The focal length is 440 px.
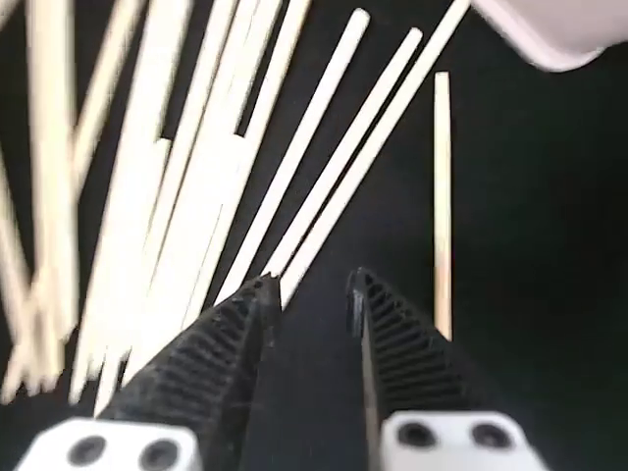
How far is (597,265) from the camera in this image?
18.0 centimetres

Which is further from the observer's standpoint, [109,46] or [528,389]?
[528,389]

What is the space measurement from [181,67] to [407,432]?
14.0cm

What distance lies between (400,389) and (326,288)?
92 mm

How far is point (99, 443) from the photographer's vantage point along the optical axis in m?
0.075

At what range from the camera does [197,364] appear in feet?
0.320

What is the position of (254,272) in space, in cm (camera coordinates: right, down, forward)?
(-2.2, 1.7, 17.9)

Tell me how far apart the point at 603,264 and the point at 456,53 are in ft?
0.338

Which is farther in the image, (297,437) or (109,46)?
(297,437)

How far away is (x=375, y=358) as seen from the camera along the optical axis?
0.098m

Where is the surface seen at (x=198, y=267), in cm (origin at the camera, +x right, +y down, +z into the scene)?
(-4.3, 1.5, 17.4)

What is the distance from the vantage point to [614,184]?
173mm

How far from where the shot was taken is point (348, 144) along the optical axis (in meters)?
0.168

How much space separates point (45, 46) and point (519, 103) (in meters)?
0.173

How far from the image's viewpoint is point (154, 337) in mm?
182

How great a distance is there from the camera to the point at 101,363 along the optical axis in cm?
18.5

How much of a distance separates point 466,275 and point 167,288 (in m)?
0.120

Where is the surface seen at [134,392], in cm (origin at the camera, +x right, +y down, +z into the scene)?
(-3.5, 3.3, 9.0)

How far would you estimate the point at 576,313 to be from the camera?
7.26 inches
